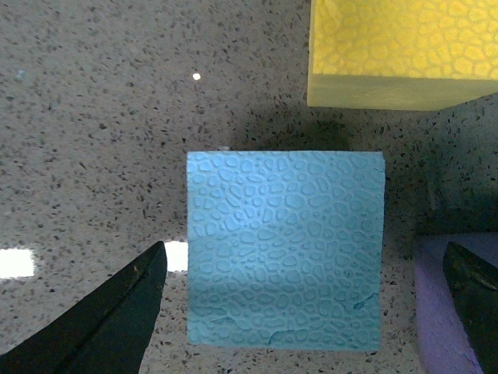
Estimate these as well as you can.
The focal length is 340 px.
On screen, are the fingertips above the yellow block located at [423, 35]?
no

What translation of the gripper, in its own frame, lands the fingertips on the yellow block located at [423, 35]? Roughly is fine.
right 3 centimetres / up 6 centimetres / forward 1 centimetre

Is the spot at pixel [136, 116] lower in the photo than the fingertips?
no

